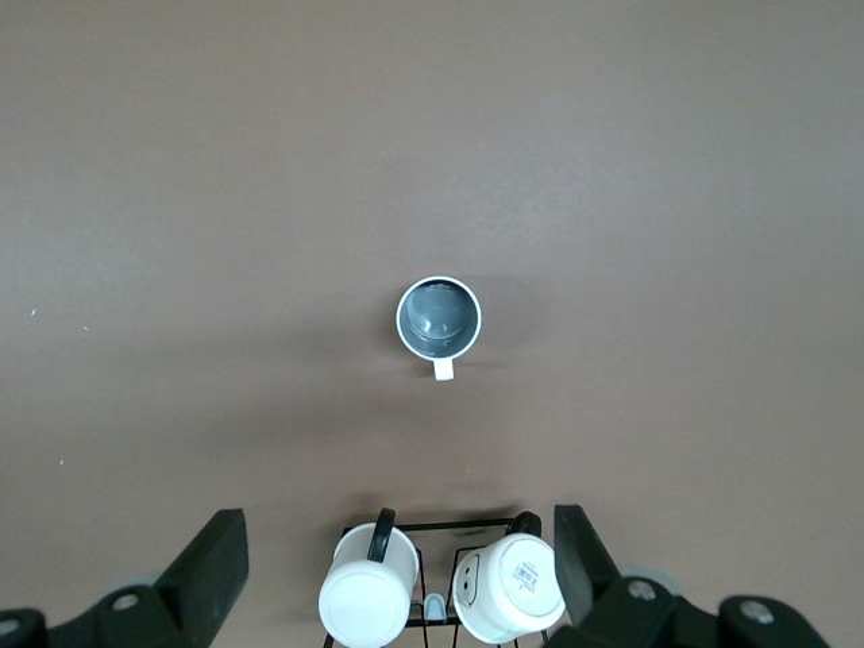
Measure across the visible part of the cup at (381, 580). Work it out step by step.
Physical span ~ 8.1 cm
Endpoints: (330, 570), (412, 587)
Apparent span = sqrt((412 - 330)**2 + (587 - 570)**2) = 84 px
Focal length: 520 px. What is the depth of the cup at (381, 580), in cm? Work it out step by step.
Depth = focal length * physical span / apparent span = 520 * 8.1 / 84 = 50.1 cm
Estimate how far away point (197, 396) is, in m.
0.626
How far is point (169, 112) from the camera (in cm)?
57.9
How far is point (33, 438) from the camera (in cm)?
63.7
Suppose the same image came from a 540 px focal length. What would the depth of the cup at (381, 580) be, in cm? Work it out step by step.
Depth = focal length * physical span / apparent span = 540 * 8.1 / 84 = 52.1 cm
